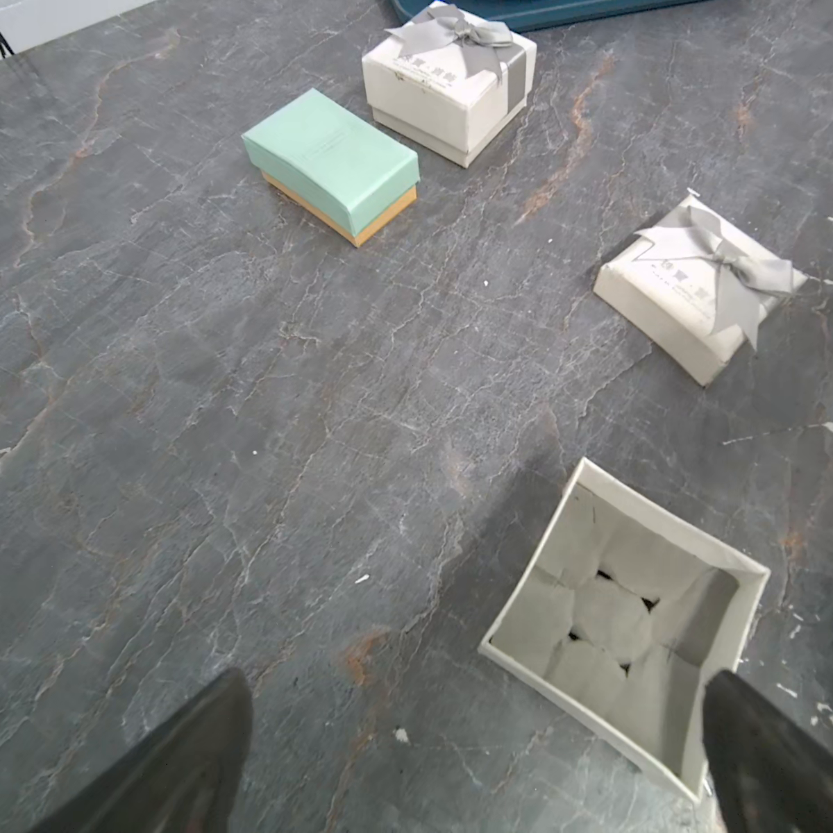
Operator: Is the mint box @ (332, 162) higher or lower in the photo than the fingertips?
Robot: higher
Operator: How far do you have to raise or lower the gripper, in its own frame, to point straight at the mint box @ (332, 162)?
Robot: up: 0.090 meters
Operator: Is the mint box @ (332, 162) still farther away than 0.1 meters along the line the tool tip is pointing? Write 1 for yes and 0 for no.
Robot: 1
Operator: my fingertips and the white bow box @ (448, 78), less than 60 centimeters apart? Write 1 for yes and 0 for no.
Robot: 1
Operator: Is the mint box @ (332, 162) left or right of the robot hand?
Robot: left
